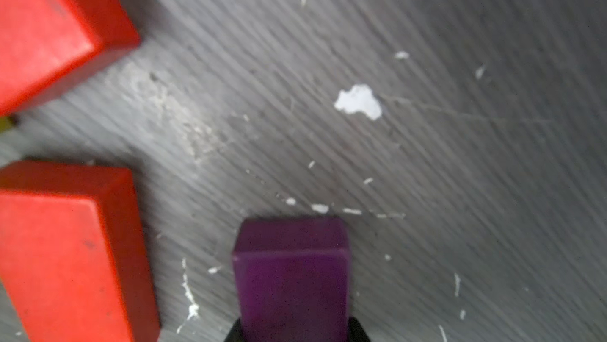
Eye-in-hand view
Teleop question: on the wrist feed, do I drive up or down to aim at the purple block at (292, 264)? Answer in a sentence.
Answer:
Going by the hand-eye camera, the hand must shift toward the purple block at (292, 264) up.
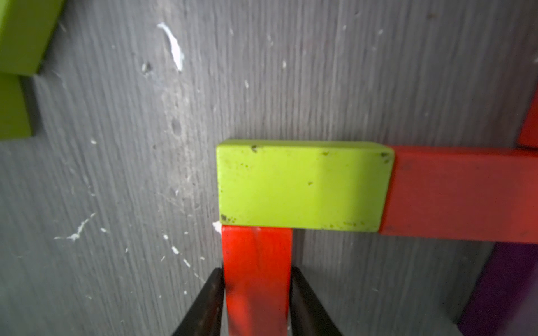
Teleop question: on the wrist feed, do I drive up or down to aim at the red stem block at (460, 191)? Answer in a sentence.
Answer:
Going by the hand-eye camera, the hand must shift toward the red stem block at (460, 191) up.
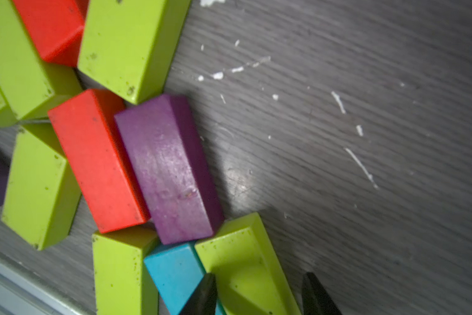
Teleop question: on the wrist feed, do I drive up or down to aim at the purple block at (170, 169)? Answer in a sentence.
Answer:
Going by the hand-eye camera, the hand must shift toward the purple block at (170, 169) up.
